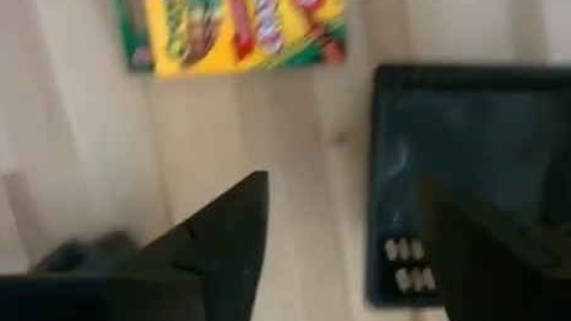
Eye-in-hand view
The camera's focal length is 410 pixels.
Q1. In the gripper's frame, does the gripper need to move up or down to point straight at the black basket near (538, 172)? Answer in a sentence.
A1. You'd move down.

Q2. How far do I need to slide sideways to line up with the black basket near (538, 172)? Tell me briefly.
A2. Roughly 122 millimetres to the right.

